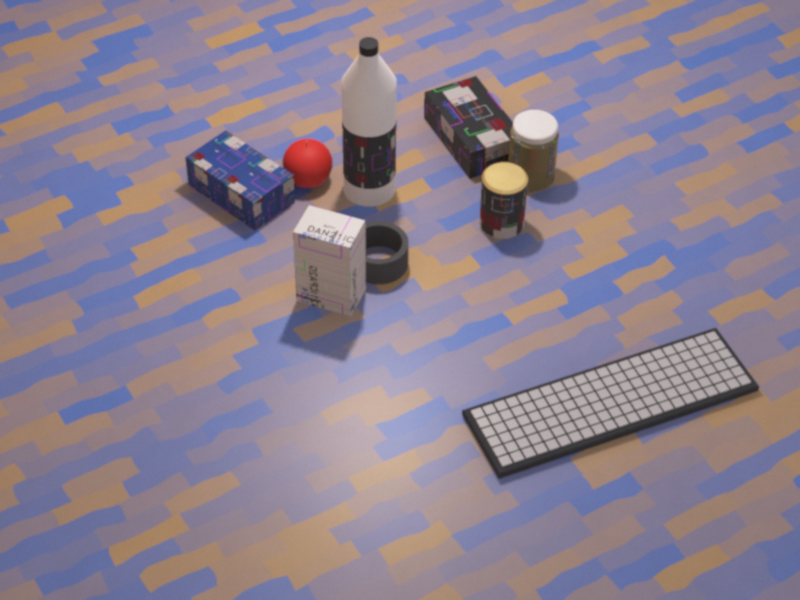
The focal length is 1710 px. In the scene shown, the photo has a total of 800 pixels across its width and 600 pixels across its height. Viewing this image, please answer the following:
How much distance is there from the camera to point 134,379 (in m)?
2.596

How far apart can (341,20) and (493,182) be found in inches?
24.50

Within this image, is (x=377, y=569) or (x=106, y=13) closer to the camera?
(x=377, y=569)

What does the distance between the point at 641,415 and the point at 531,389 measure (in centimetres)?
16.8

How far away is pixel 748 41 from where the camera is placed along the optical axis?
3.164 meters

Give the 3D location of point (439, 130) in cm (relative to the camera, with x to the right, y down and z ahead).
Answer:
(6.8, -29.3, 295.9)

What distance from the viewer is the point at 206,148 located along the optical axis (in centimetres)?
285.4

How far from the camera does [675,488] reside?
2.466 meters

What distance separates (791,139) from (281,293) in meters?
0.949

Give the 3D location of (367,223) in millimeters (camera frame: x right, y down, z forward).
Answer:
(-52, -124, 2761)

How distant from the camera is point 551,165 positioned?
285.2 cm

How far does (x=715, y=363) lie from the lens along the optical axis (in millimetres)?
2606

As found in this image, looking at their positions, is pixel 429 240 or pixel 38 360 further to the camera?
pixel 429 240

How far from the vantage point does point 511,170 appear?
2759 millimetres

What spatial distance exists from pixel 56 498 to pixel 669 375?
0.927 meters

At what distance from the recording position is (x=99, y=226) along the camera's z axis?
281.9cm

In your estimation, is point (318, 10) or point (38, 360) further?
point (318, 10)
